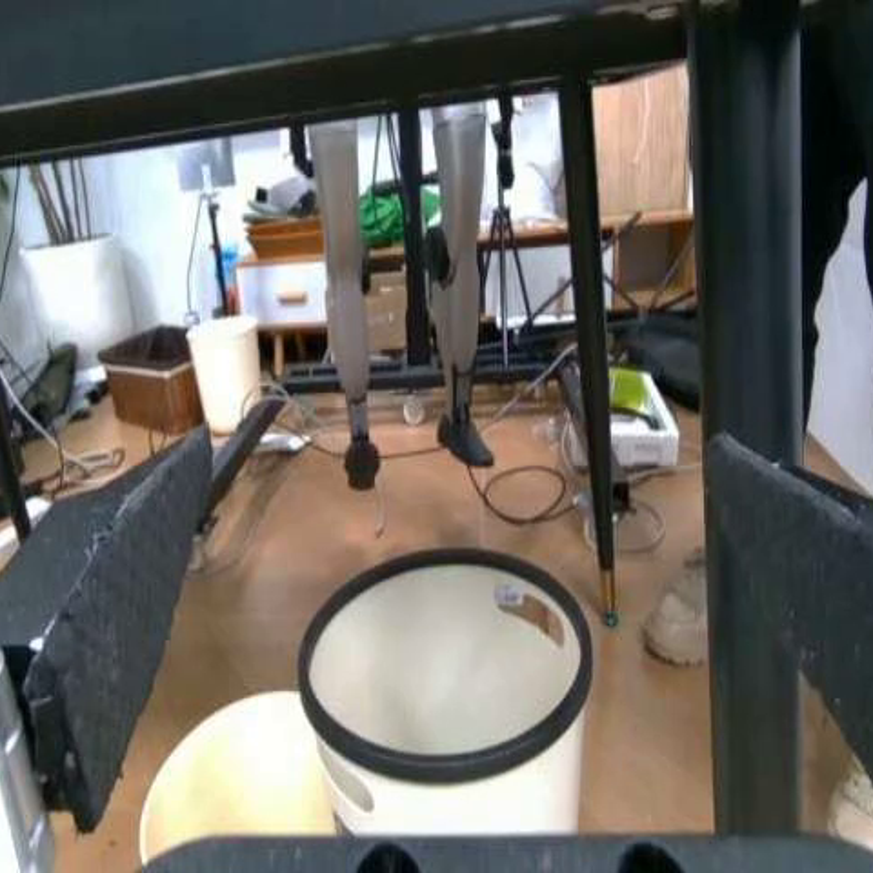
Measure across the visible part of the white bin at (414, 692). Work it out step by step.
True span ~ 20.7 cm
Edges: (301, 692), (588, 692)
Span in pixels = 588 - 301 = 287 px
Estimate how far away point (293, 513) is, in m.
1.662
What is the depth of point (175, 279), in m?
2.857
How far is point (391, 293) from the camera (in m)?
2.264
